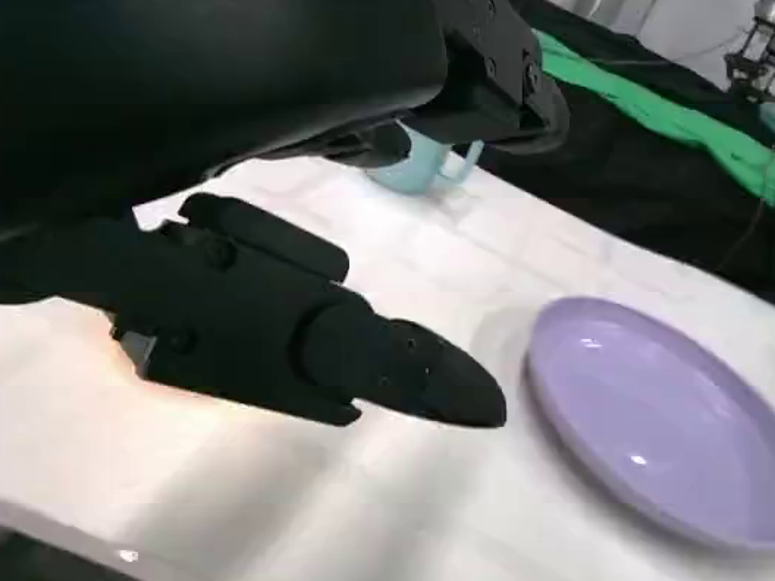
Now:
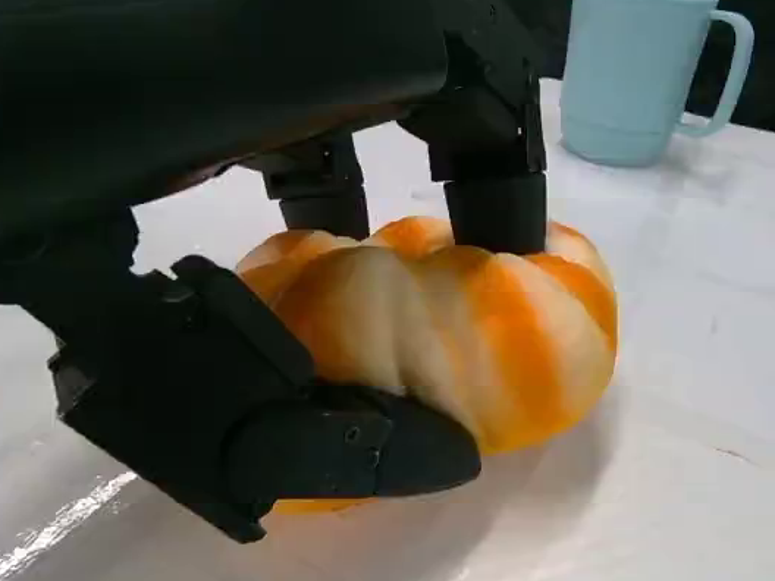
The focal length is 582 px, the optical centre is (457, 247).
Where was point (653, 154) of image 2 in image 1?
[422, 186]
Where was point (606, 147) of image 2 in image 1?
[389, 177]
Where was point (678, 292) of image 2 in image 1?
[400, 278]
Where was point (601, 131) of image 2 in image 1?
[387, 166]
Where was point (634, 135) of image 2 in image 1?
[408, 174]
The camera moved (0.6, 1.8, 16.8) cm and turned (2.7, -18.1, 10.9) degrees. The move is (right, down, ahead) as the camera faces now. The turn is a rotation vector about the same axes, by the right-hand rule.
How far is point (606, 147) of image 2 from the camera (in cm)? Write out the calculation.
Same point in image 1: (389, 177)
Lens distortion: small
Corrected for the turn = (389, 177) rotated by (-2.7, 18.1, -10.9) degrees = (564, 201)
Disparity in y = 201 - 147 = 54 px
Pixels from centre = 201 - 247 = -46 px
Depth = (focal length * move down - pixels from centre * move ahead) / disparity = (582 * 1.8 - (-46) * 16.8) / 54 = (1047.6 - (-772.8)) / 54 = 1820.4 / 54 = 33.7 cm
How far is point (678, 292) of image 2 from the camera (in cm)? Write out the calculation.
Same point in image 1: (400, 278)
Lens distortion: small
Corrected for the turn = (400, 278) rotated by (-2.7, 18.1, -10.9) degrees = (595, 299)
Disparity in x = 595 - 678 = -83 px
Pixels from centre = 595 - 457 = 138 px
Depth = (focal length * move right - pixels from centre * move ahead) / disparity = (582 * 0.6 - 138 * 16.8) / (-83) = (349.2 - 2318.4) / (-83) = -1969.2 / (-83) = 23.7 cm
